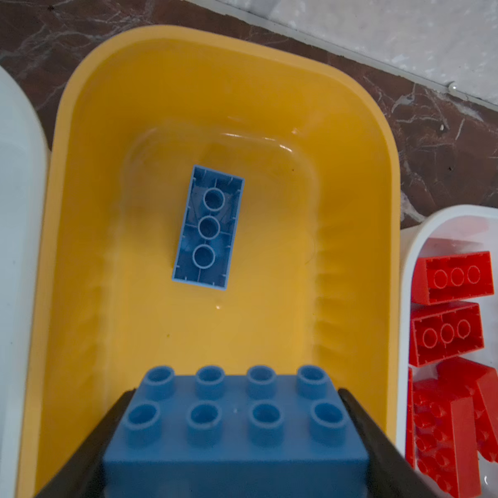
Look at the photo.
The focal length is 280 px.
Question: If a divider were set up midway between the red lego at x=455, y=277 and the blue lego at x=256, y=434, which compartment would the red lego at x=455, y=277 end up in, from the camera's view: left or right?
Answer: Right.

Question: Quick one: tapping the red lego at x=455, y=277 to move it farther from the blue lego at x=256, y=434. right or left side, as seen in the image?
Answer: Left.

